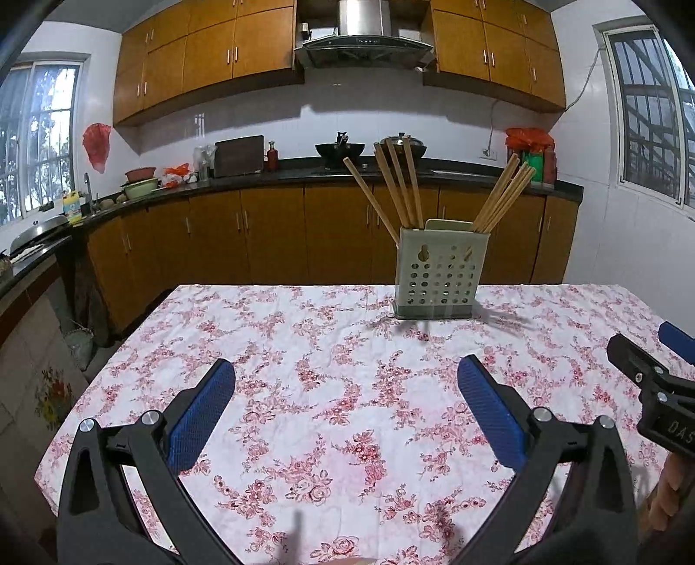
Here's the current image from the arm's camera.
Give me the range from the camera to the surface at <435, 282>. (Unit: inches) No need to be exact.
15 inches
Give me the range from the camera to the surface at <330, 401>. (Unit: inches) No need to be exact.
11 inches
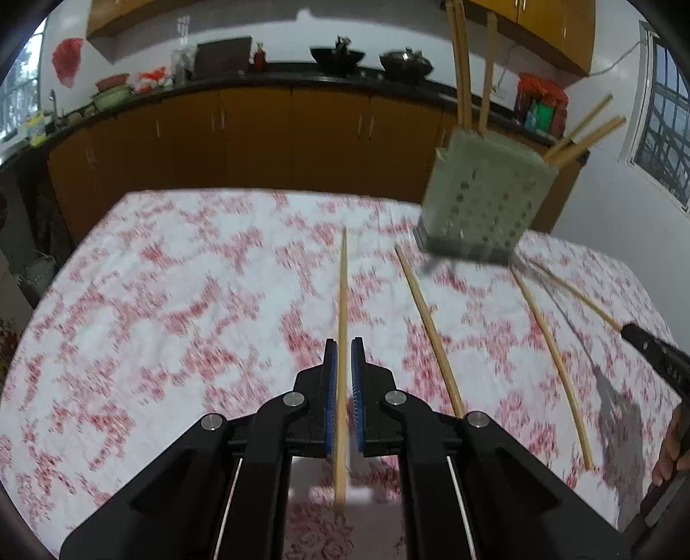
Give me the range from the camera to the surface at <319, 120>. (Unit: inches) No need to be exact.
45 inches
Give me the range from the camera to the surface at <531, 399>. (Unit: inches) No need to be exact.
7 inches
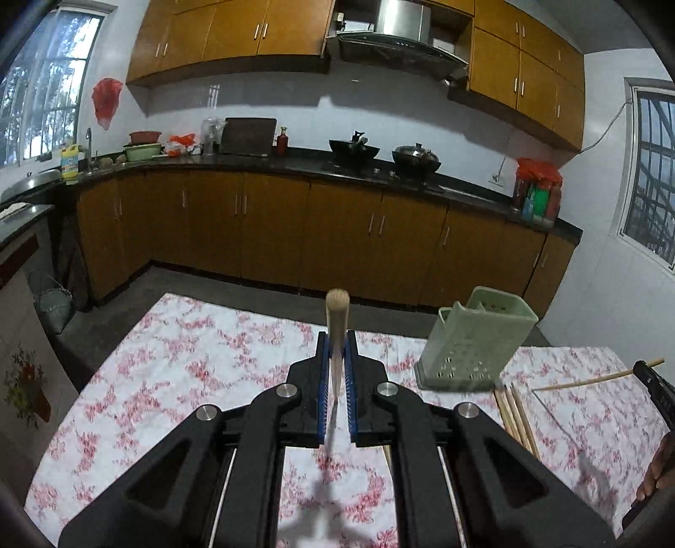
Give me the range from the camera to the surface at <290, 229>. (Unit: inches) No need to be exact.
56 inches
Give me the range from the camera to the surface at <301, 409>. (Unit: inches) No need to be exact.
3 inches
